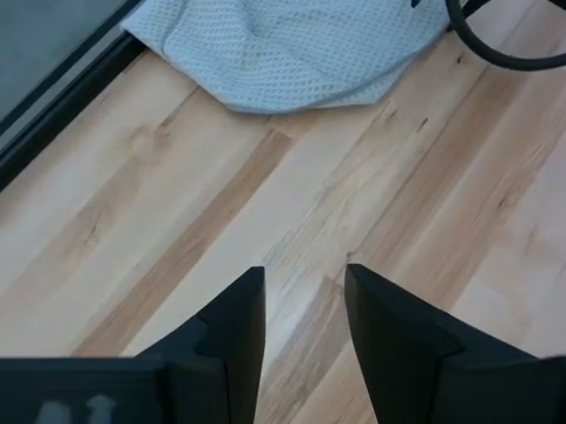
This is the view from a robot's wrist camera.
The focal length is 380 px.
Estimate the distance from the fingertips to the light grey towel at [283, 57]. [cm] Answer in a sentence.
Answer: The light grey towel is located 31.9 cm from the end effector's fingertips.
